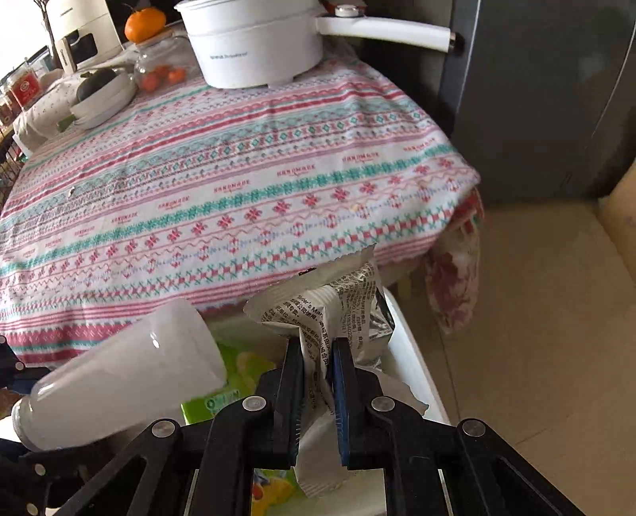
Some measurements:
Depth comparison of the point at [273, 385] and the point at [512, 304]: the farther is the point at [512, 304].
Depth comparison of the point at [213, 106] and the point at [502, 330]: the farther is the point at [502, 330].
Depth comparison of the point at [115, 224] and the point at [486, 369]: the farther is the point at [486, 369].
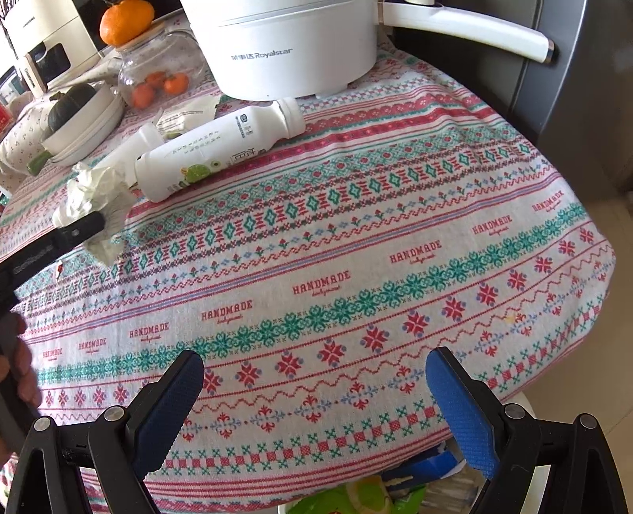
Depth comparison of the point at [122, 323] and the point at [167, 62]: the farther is the point at [167, 62].
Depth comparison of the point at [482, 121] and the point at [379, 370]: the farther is the point at [482, 121].
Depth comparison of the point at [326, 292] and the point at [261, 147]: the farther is the point at [261, 147].
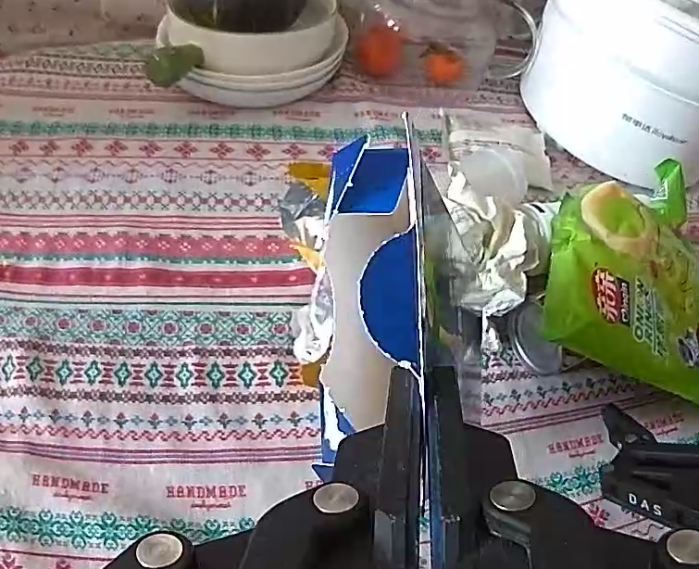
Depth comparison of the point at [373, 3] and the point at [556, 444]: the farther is the point at [373, 3].
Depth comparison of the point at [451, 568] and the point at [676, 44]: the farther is the point at [676, 44].
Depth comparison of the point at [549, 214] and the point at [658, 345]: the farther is the point at [549, 214].
